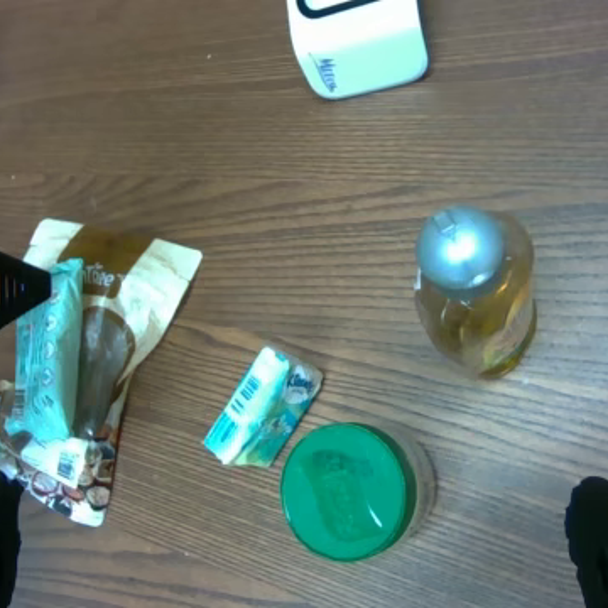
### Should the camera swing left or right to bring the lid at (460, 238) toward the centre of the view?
Right.

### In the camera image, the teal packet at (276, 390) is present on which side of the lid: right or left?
Left.

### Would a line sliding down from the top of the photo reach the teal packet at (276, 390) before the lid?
No.

